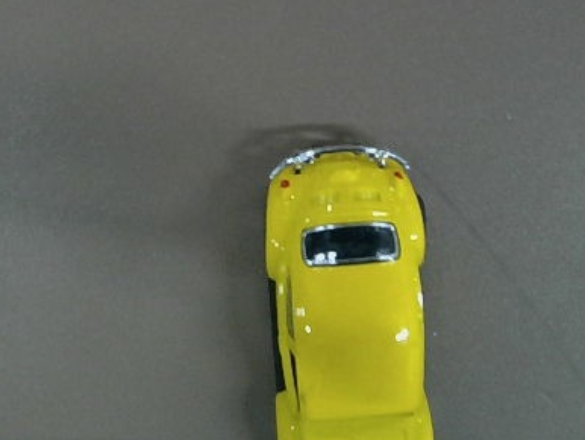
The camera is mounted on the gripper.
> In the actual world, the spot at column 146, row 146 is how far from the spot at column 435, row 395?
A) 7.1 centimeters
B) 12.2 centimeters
B
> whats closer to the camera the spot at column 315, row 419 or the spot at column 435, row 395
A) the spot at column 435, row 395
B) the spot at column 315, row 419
B
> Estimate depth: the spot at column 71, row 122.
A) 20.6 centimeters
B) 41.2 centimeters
A
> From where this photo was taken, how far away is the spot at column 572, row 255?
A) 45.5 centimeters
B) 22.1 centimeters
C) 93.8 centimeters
B
